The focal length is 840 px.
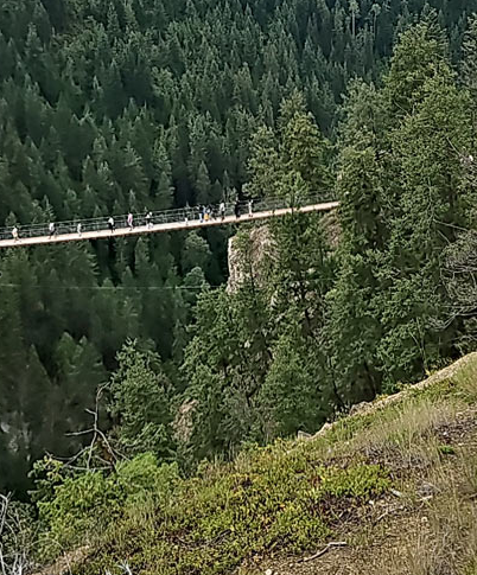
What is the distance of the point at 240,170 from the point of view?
2528 inches

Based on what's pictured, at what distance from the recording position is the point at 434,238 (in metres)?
20.8

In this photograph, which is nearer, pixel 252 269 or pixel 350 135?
pixel 350 135

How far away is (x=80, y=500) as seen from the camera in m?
13.5

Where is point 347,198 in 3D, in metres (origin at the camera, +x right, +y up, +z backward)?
(3.00, 2.46, -23.06)

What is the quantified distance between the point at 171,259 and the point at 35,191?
11.4 m

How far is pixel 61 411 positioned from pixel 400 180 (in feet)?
86.4

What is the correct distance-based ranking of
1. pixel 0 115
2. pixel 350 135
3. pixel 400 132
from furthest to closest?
pixel 0 115
pixel 350 135
pixel 400 132

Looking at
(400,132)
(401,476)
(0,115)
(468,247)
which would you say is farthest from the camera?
(0,115)

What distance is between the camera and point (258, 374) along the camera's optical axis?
28757 millimetres

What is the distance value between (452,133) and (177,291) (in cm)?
3072

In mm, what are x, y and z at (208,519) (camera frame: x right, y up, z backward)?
(-294, -2281, -8512)

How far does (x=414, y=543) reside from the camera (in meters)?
7.07

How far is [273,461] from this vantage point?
9.66 metres

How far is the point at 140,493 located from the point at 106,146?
53684mm

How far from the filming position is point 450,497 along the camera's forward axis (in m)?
7.53

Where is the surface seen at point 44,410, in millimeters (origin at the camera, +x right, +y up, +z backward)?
(-9970, -6298, -44305)

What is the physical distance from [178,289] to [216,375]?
2325cm

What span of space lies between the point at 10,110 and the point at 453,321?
51.7 metres

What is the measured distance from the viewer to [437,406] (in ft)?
33.2

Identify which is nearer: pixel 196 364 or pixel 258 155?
pixel 196 364

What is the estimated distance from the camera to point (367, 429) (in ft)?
33.8

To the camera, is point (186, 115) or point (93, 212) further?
point (186, 115)
